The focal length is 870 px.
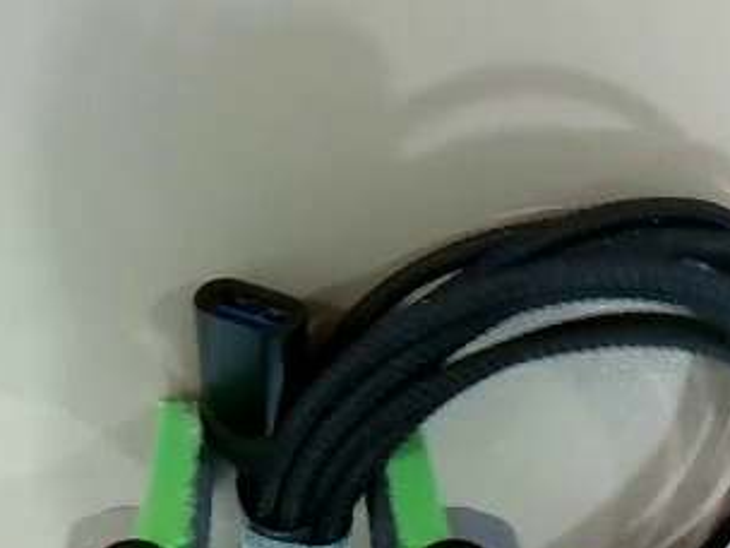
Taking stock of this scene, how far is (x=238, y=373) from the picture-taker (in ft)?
0.454

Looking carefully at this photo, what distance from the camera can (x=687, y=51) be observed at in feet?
0.435

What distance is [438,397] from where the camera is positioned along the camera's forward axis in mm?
139

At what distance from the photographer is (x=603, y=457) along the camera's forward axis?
0.554 ft

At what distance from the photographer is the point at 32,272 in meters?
0.136

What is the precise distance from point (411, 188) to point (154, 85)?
4.3 cm

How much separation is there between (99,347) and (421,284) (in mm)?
55

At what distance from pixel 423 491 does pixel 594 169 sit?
0.058 m

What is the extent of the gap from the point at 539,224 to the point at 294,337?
43mm

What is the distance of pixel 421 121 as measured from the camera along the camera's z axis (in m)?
0.133

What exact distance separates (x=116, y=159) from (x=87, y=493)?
0.068m

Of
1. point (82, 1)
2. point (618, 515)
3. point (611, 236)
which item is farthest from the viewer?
point (618, 515)

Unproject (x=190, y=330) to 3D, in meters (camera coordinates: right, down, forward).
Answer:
(-0.029, 0.010, 0.144)

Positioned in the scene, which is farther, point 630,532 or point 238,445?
point 630,532

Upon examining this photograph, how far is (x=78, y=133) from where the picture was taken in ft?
0.415

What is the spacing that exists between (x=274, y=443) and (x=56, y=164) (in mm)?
57

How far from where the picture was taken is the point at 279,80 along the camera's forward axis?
127mm

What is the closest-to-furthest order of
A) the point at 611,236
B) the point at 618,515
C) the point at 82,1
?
the point at 82,1 < the point at 611,236 < the point at 618,515

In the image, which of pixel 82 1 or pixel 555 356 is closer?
pixel 82 1

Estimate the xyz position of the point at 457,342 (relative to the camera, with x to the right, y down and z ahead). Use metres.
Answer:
(0.015, 0.011, 0.138)

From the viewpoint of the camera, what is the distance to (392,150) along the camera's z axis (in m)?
0.134

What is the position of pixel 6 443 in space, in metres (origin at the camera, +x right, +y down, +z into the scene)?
(-0.066, 0.032, 0.151)

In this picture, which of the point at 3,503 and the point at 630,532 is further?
the point at 630,532
